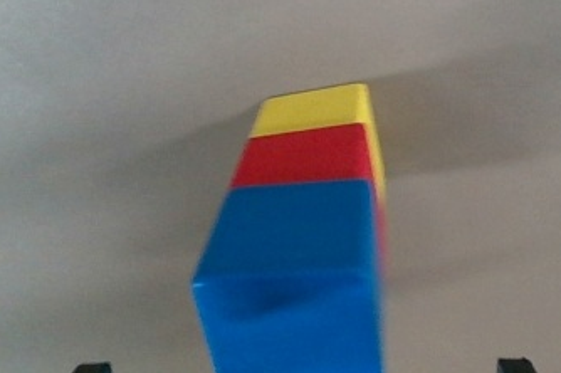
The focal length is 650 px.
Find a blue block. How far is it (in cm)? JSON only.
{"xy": [286, 274], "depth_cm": 17.3}
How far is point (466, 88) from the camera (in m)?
0.303
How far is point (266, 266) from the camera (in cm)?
17.8
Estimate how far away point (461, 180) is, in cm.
32.5
